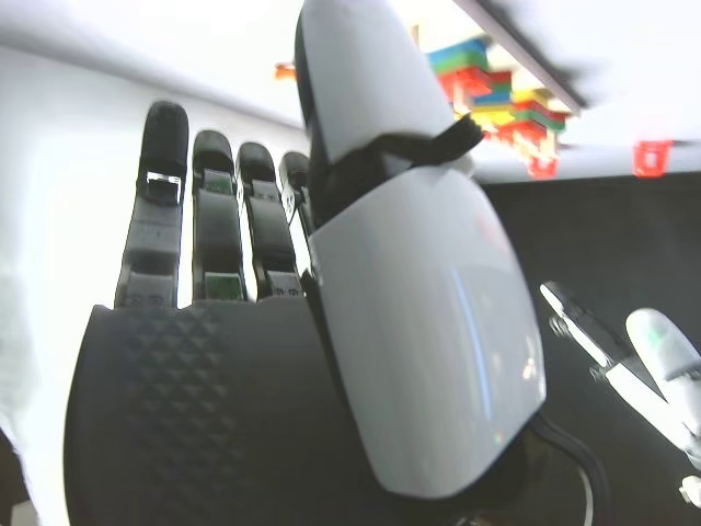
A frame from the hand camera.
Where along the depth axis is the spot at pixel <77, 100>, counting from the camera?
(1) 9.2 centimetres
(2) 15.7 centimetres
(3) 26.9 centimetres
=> (3)
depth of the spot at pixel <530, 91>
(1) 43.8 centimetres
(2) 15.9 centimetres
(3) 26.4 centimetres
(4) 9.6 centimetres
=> (3)
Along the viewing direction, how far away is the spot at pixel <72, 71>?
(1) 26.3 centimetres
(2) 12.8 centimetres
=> (1)
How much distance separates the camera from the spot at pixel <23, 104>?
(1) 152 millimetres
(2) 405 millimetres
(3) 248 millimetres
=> (3)
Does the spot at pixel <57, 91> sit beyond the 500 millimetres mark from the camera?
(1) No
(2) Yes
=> (1)
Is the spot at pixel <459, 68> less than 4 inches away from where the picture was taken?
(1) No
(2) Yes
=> (1)
